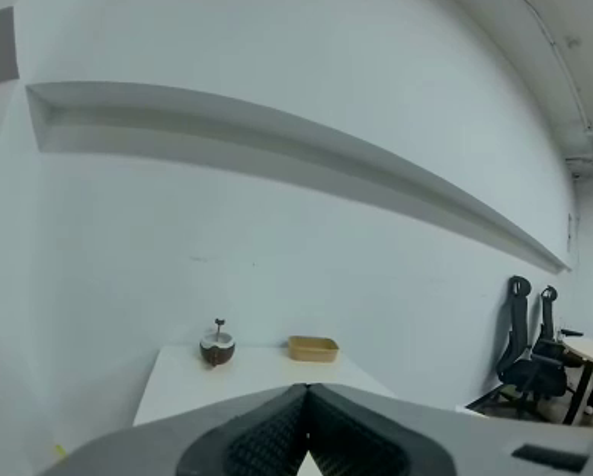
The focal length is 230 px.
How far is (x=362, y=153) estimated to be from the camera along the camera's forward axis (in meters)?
0.85

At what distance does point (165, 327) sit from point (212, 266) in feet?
0.84

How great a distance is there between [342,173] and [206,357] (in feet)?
2.66

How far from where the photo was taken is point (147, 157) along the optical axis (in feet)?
2.17

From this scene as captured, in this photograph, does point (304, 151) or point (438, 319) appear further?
point (438, 319)

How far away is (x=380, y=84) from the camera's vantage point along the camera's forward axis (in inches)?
31.83

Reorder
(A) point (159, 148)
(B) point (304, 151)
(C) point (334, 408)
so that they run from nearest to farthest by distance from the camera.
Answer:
(C) point (334, 408) < (A) point (159, 148) < (B) point (304, 151)

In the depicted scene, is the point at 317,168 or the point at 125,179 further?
the point at 317,168

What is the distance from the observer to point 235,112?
67.5cm

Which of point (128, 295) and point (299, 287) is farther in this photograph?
point (299, 287)

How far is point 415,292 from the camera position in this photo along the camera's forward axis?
104.0cm

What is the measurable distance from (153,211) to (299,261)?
518 mm

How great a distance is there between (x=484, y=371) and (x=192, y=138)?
246.5 centimetres

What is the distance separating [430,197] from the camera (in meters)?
1.10

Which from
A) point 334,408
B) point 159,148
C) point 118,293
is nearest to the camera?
point 334,408

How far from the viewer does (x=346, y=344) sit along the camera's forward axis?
888mm

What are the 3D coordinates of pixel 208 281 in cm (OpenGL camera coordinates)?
(-28.9, -13.7, -71.2)

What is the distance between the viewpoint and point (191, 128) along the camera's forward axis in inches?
28.01

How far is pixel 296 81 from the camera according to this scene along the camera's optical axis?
2.233 ft

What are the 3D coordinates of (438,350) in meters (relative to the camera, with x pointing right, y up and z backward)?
(0.843, -0.643, -1.120)

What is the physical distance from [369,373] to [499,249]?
140.7 centimetres

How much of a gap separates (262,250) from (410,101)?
2.865 ft

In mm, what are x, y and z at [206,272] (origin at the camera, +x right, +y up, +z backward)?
(-292, -106, -713)
